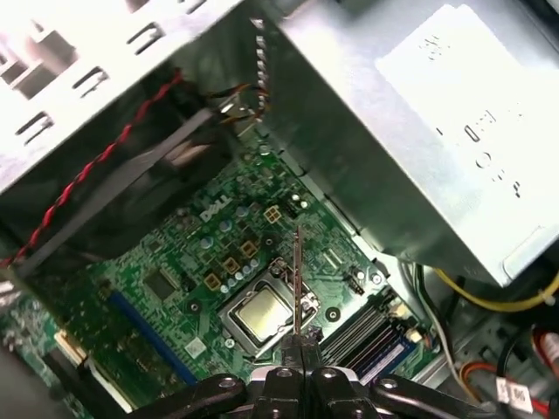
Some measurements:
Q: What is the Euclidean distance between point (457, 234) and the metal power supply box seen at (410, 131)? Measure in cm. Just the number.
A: 4
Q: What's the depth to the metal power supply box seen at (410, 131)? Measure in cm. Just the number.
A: 13
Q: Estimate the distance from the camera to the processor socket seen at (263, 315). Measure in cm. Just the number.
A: 26
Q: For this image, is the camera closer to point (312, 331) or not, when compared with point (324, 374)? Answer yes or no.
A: no
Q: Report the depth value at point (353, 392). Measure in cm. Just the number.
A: 10
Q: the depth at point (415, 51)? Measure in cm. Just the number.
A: 13
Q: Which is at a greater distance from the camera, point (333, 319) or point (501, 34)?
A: point (333, 319)
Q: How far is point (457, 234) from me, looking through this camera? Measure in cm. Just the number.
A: 13
